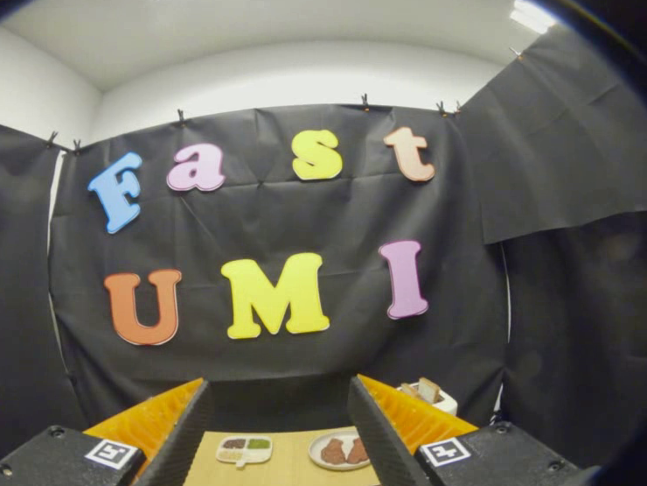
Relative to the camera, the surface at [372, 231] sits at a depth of 106cm.
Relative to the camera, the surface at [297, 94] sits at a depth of 146cm.
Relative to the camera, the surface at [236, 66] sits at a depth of 155cm.
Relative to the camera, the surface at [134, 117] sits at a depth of 137cm.
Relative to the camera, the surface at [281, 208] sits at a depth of 103cm.
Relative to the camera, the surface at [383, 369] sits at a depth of 91cm.
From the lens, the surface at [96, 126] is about 134cm away.
